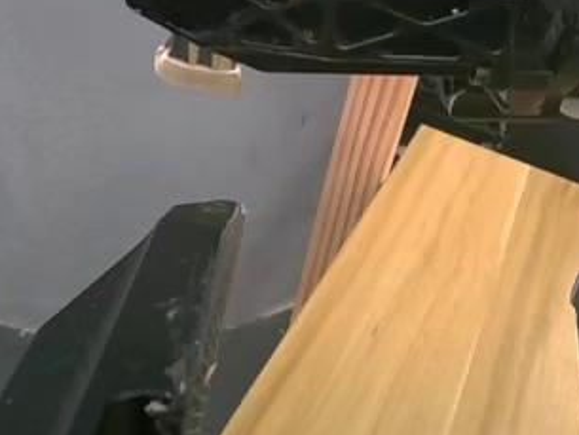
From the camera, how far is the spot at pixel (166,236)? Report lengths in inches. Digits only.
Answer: 3.3
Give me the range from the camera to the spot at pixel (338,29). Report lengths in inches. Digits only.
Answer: 5.3
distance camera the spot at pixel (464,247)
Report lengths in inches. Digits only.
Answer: 19.8
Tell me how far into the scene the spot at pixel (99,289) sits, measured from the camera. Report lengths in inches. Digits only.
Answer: 3.0
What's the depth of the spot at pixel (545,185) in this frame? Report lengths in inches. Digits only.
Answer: 22.2
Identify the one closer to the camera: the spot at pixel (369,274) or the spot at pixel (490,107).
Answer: spot at pixel (490,107)
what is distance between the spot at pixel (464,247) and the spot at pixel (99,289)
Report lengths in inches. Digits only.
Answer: 17.7
